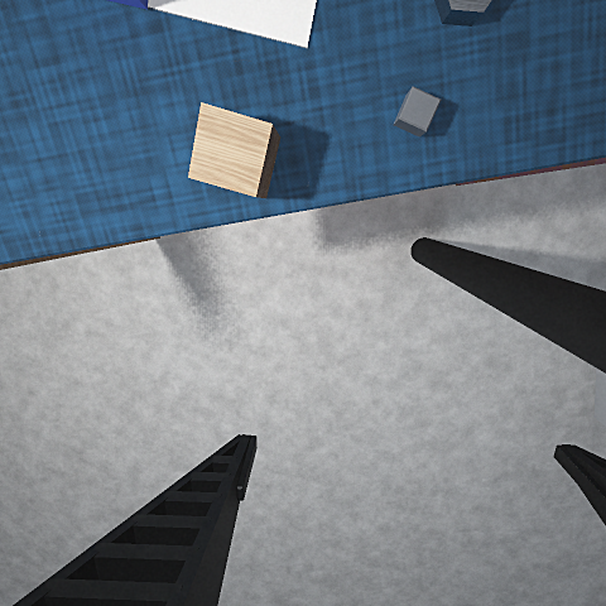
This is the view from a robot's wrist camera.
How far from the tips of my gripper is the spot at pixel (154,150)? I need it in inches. 11.7
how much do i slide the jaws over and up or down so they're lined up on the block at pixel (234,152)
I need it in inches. left: 3.4 and up: 3.9
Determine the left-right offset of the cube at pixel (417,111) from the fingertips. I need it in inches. right: 1.7
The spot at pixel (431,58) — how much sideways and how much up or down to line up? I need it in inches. right: 2.2 and up: 6.7
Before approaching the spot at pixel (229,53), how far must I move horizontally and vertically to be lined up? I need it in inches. left: 3.9 and up: 6.9
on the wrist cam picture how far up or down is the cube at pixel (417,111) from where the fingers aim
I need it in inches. up: 5.1
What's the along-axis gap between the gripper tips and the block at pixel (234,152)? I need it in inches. 6.8
